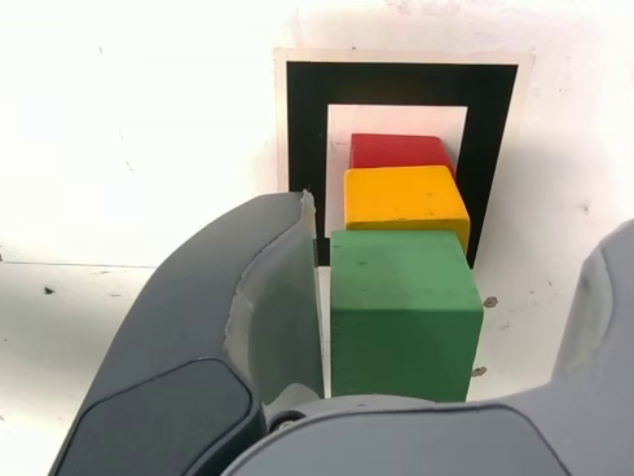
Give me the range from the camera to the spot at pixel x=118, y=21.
20.6 cm.
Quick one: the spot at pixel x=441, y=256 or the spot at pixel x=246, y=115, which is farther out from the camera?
The spot at pixel x=246, y=115, by depth.
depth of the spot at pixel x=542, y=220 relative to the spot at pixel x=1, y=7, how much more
It's 4.8 cm farther away.
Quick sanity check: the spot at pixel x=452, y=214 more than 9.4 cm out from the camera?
yes
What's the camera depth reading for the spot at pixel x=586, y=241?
About 25.8 cm.
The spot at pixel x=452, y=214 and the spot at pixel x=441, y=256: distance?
They're about 2.5 cm apart.
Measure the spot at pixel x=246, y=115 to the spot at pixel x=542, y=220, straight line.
About 15.3 cm apart.
